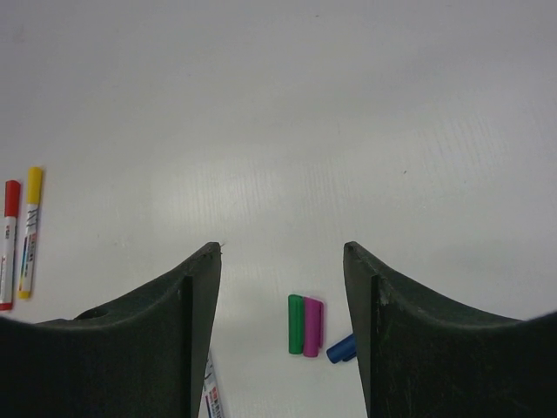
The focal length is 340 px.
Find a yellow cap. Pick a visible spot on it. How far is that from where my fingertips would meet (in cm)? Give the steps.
Where the fingertips would meet: at (281, 249), depth ~ 15.0 cm
Yellow cap: at (36, 173), depth ~ 37.3 cm
Ahead = object depth - fingertip depth = 37.3 - 15.0 = 22.3 cm
Right of the fingertips ~ -27.3 cm
Down from the fingertips ~ -6.0 cm
Total distance = sqrt(ahead**2 + right**2 + down**2) = sqrt(22.3**2 + (-27.3)**2 + (-6.0)**2) = 35.8 cm
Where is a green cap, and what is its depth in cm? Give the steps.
Pixel: (294, 300)
Edge pixels: (296, 295), (296, 353)
Apparent span = 353 - 295 = 58 px
Actual span ~ 4.1 cm
Depth = focal length * actual span / apparent span = 340 * 4.1 / 58 = 24.0 cm
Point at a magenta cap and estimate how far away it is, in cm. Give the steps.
Pixel: (312, 306)
Edge pixels: (313, 299), (313, 356)
Apparent span = 356 - 299 = 57 px
Actual span ~ 4.0 cm
Depth = focal length * actual span / apparent span = 340 * 4.0 / 57 = 23.9 cm
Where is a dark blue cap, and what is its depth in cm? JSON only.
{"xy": [343, 350], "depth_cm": 23.6}
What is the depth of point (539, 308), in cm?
21.0
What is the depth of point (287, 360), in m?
0.254
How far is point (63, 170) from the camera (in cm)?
36.8
